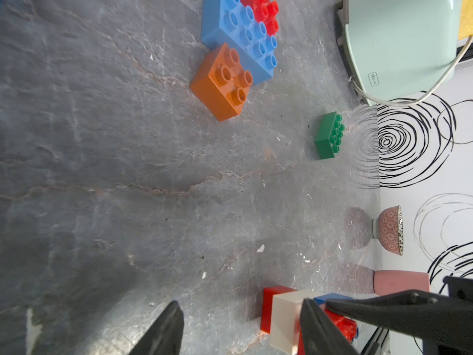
Q1. If depth is the z coordinate along the optical axis, pointing away from the lens, is the depth of the blue brick near (231, 26) lower than that of the green brick near (330, 135)?
A1. yes

Q2. If the camera focused exactly on the green brick near (330, 135), would the blue brick near (231, 26) be blurred because it lies in front of the focus or behind the focus?
A2. in front of the focus

Q3. From the wrist camera's view, on which side of the gripper, right or left, could another object sit while sharing the green brick near (330, 135)'s side?
A3. right

Q4. Sweeping right in the camera image, does the gripper travel away from or toward the green brick near (330, 135)?
A4. toward

